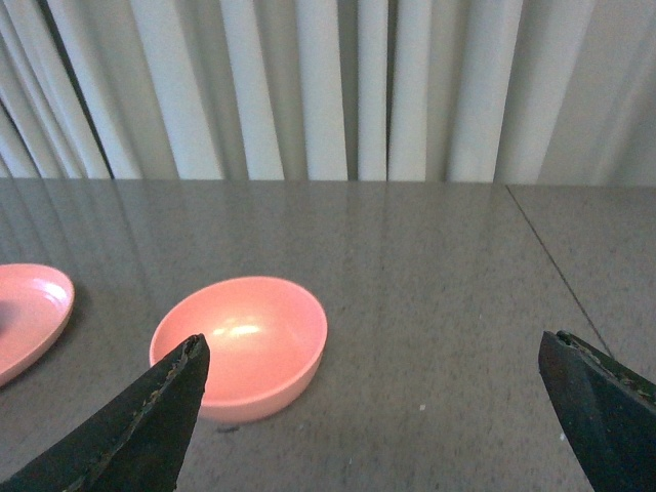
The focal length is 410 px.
The straight-line distance between the spot at (468,320) and the plate near (30,308) is 0.447 meters.
The depth of the spot at (408,118) is 0.613 meters.
From where the picture was taken, the bowl near (257,339) is about 0.373 meters away.
Measured point to point, the spot at (624,302) and the bowl near (257,339) are 0.372 meters apart.
